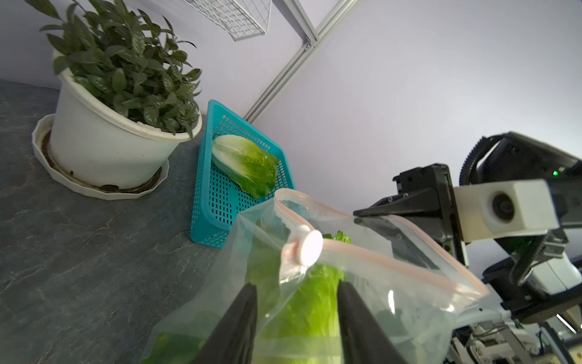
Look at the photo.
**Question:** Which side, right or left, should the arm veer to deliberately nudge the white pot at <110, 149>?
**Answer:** Left.

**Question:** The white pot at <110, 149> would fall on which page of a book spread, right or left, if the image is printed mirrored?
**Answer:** Right.

